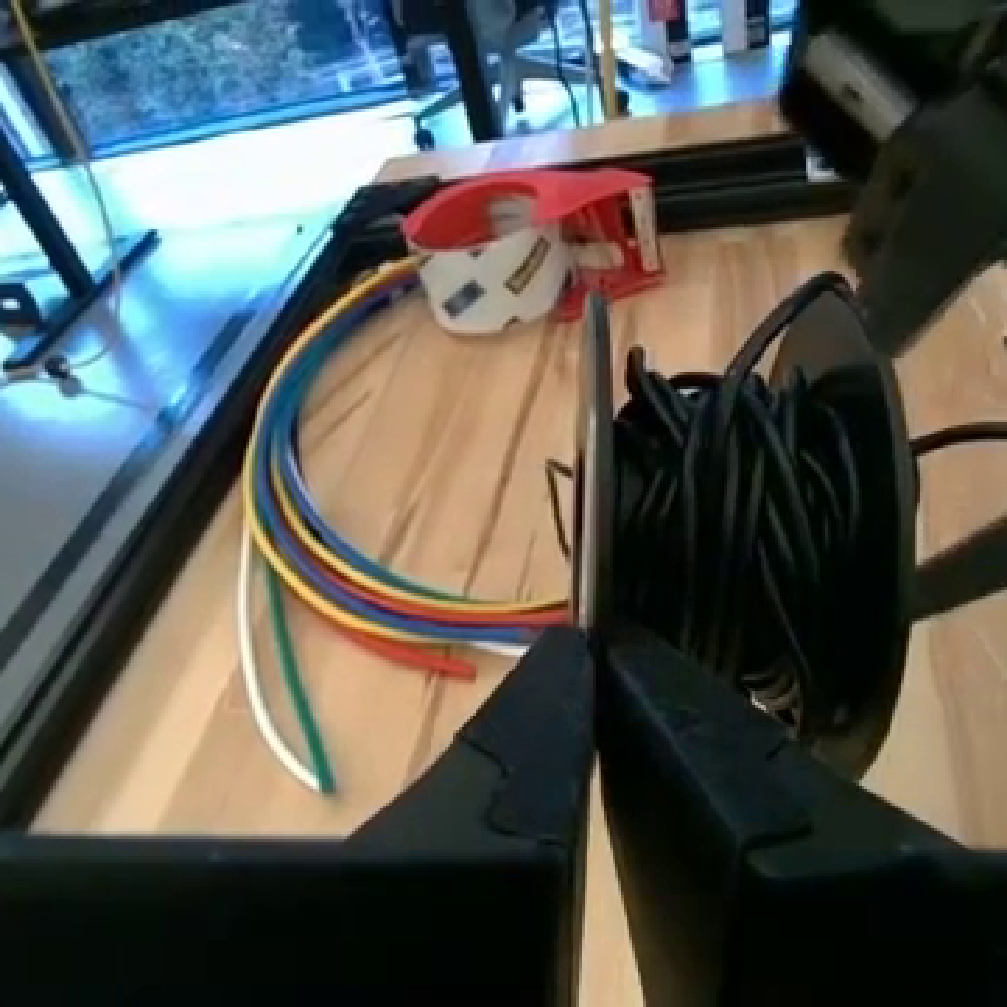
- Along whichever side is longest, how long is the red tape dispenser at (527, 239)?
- About 125 millimeters.
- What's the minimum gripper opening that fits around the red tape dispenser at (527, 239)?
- I'd say 80 millimeters.
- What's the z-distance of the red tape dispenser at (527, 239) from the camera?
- That's 462 millimeters.
